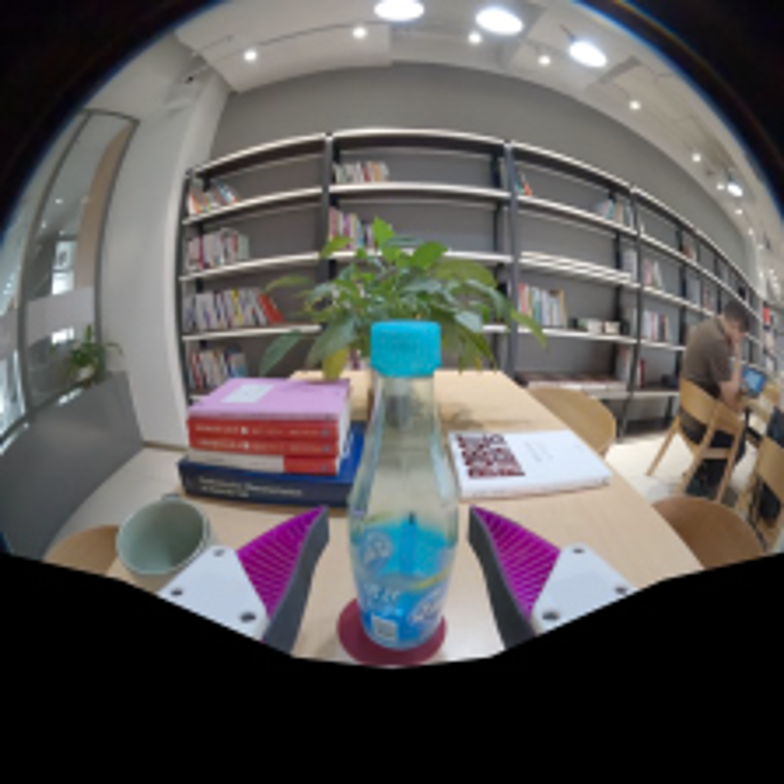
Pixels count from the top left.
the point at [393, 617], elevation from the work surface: 65 millimeters
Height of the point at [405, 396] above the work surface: 201 millimeters
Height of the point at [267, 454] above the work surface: 70 millimeters
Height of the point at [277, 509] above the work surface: 0 millimeters
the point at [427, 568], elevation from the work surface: 115 millimeters
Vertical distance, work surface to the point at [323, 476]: 46 millimeters
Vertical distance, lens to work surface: 241 millimeters
